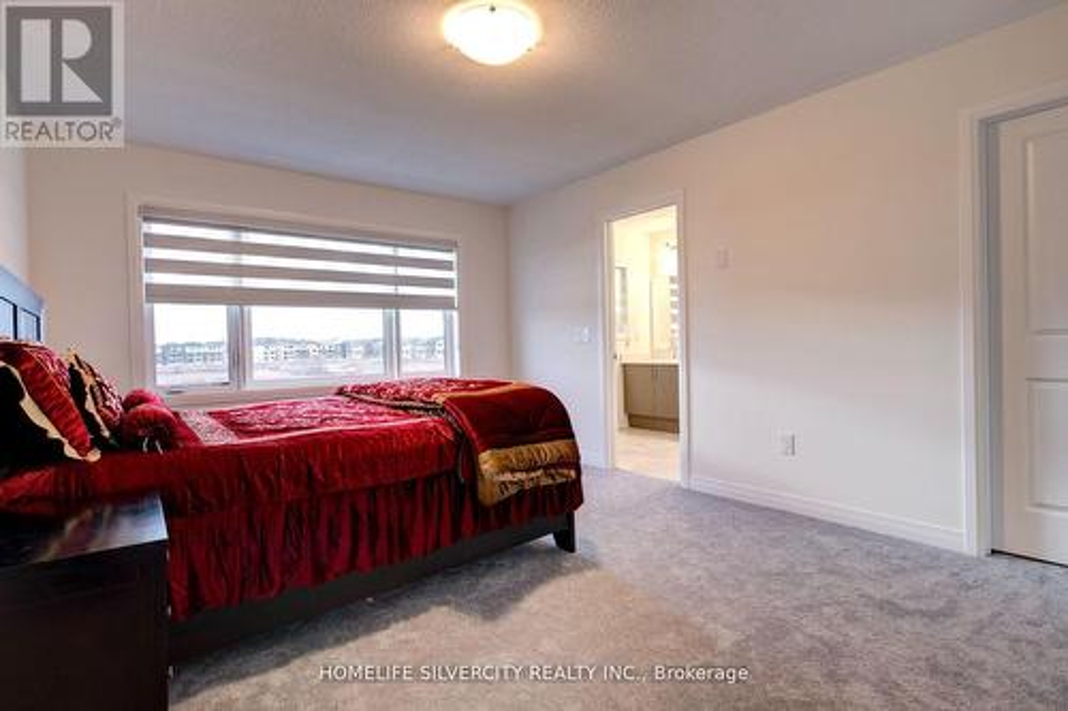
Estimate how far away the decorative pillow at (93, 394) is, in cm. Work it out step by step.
Opposite edges: (71, 351), (117, 447)
Real size ≈ 31.2 cm
Size in the image = √((117 − 71)² + (447 − 351)²) = 106 px
Focal length ≈ 530 px
Distance from the camera = focal length × real size / size in the image = 530 × 31.2 / 106 = 156.0 cm
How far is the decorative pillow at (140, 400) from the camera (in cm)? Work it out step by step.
Opposite edges: (121, 406), (164, 400)
Real size ≈ 17.5 cm
Size in the image = √((164 − 121)² + (406 − 400)²) = 43 px
Distance from the camera = focal length × real size / size in the image = 530 × 17.5 / 43 = 215.7 cm
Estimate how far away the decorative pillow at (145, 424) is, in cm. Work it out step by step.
Opposite edges: (119, 427), (176, 427)
Real size ≈ 17.1 cm
Size in the image = 176 − 119 = 57 px
Distance from the camera = focal length × real size / size in the image = 530 × 17.1 / 57 = 159.0 cm
